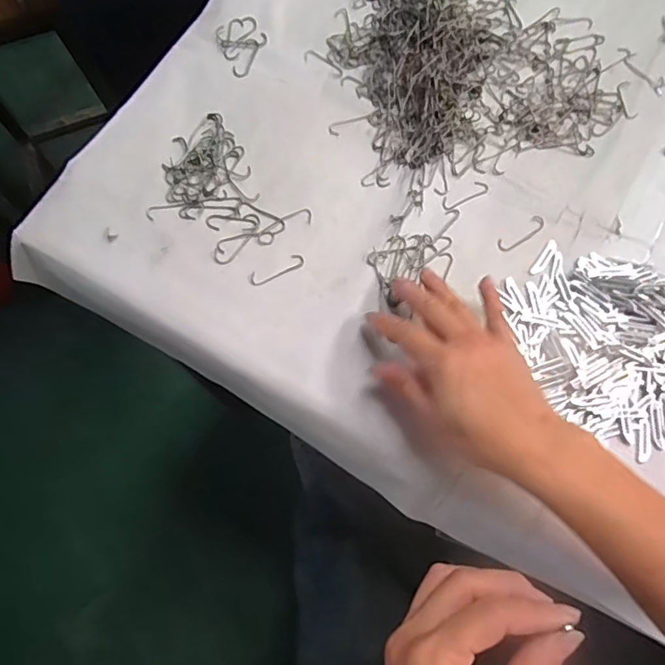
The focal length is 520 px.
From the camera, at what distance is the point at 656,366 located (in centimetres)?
38.2

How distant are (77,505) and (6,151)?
2.642 feet

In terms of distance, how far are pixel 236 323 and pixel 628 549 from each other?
0.938 feet

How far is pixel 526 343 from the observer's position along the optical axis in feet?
1.288

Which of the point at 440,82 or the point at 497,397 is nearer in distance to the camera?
the point at 497,397

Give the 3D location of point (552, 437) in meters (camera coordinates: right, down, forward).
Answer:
(0.122, 0.058, 0.290)

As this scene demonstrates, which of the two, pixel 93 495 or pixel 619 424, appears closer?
pixel 619 424

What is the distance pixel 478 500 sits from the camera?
35.9 cm

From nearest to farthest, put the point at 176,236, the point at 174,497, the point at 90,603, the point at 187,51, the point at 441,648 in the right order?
the point at 441,648
the point at 176,236
the point at 187,51
the point at 90,603
the point at 174,497

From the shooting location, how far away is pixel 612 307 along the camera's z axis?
0.395 meters

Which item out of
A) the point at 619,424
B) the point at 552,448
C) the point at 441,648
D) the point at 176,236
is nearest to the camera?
the point at 441,648

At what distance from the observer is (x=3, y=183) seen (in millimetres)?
1007

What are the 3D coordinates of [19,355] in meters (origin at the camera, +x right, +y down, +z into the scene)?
(-0.747, 0.054, 1.251)

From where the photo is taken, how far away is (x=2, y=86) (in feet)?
4.439

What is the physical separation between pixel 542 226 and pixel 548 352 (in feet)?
0.350

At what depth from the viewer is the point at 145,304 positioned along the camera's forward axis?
0.404 m

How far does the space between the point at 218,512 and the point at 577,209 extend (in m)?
1.036

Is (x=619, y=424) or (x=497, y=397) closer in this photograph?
(x=497, y=397)

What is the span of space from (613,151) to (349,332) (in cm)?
27.8

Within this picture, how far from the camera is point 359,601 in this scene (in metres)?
0.565

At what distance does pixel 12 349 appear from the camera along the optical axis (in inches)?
49.35

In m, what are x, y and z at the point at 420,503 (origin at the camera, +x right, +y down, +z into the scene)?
(0.063, 0.123, 0.378)

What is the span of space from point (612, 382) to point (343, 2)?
41.4 centimetres
